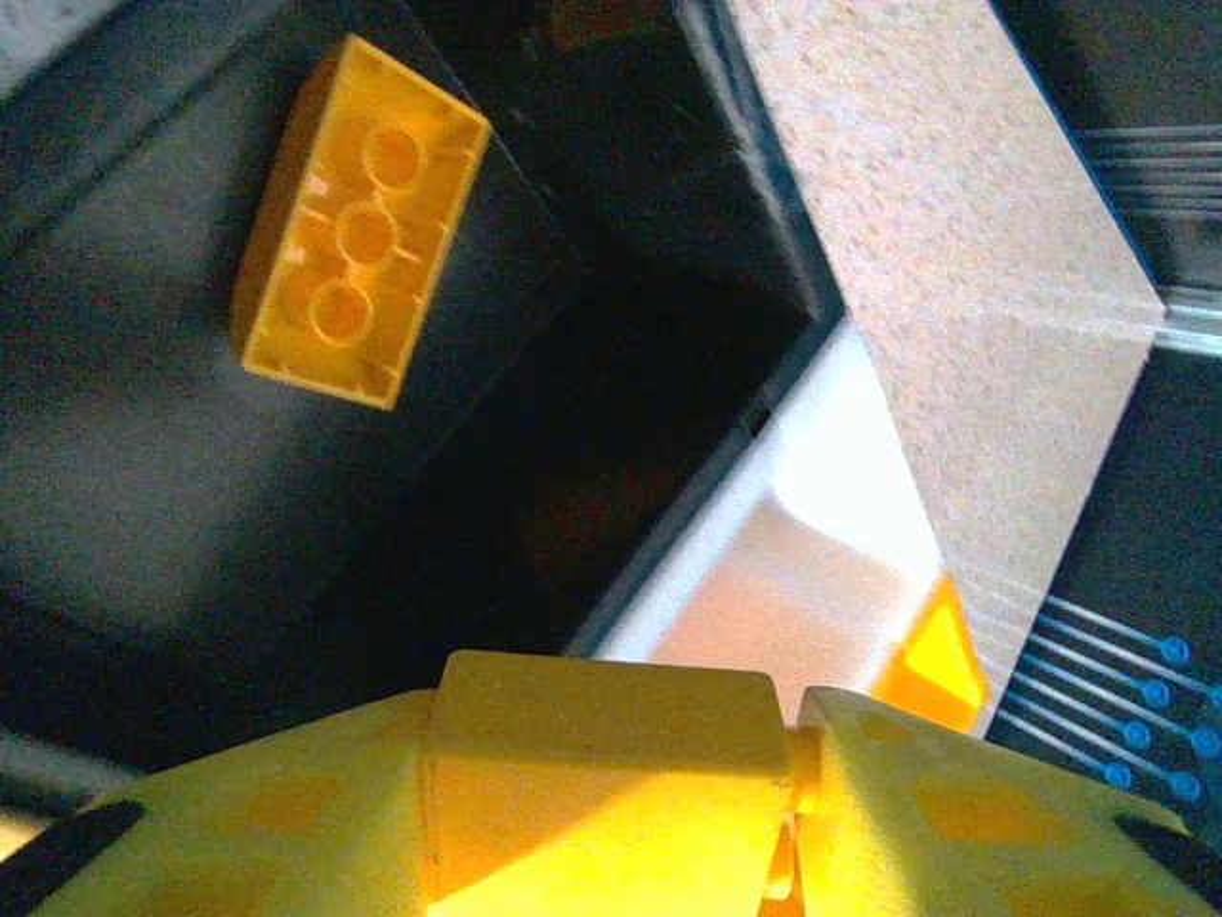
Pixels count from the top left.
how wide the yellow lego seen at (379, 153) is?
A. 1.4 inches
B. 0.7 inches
A. 1.4 inches
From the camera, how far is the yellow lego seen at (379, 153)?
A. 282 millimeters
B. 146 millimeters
B. 146 millimeters
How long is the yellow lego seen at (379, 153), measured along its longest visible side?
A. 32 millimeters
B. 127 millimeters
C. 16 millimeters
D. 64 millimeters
D. 64 millimeters
